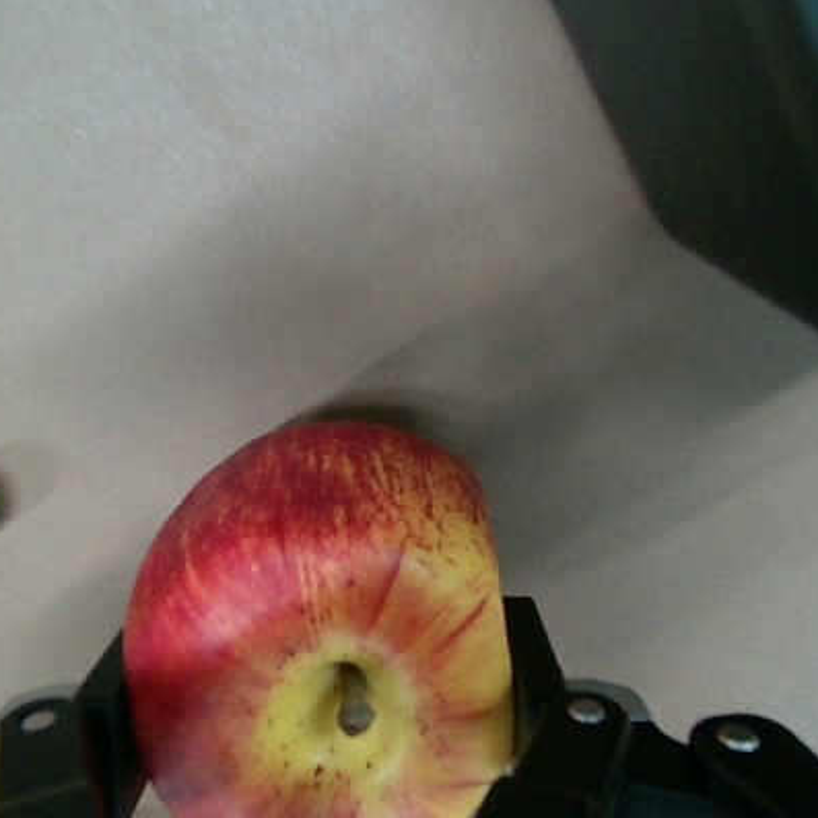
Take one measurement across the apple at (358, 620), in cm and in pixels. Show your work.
Physical size ≈ 6.2 cm
Edge pixels: (126, 620), (503, 620)
Apparent size = 503 - 126 = 377 px
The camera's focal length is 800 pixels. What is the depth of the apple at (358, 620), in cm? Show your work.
Depth = focal length * physical size / apparent size = 800 * 6.2 / 377 = 13.2 cm
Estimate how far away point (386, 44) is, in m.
0.164
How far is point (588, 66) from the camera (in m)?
0.163
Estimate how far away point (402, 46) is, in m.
0.164
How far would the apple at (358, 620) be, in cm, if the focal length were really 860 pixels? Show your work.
Depth = focal length * physical size / apparent size = 860 * 6.2 / 377 = 14.1 cm
